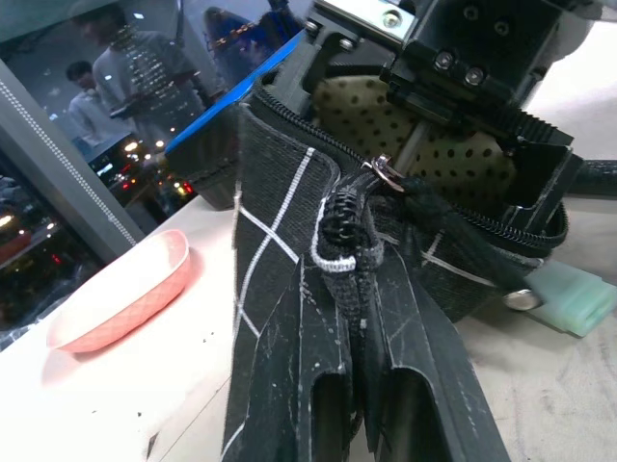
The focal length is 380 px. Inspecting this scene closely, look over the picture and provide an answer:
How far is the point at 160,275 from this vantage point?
0.41 metres

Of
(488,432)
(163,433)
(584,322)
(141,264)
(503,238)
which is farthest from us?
(141,264)

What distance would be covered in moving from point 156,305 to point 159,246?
0.11 meters

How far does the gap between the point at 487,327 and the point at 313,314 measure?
125mm

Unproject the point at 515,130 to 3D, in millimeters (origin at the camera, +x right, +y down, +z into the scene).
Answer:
(69, -34, 127)

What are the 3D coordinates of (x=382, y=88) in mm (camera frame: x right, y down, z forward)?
(26, -51, 135)

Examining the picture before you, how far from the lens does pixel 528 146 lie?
12.8 centimetres

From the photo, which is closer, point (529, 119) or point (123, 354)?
point (529, 119)

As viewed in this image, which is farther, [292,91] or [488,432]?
[292,91]

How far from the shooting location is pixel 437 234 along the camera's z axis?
0.11 metres

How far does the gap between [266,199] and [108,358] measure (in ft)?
0.91

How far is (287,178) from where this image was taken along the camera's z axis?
0.12 meters

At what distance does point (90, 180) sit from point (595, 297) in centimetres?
83.2

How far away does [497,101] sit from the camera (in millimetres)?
113

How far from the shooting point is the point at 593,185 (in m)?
0.20

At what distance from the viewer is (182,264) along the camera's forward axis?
1.123 ft

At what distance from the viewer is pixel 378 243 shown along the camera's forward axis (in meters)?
0.08

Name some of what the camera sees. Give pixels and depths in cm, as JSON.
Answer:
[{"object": "mint highlighter", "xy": [576, 300], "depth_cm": 14.5}]
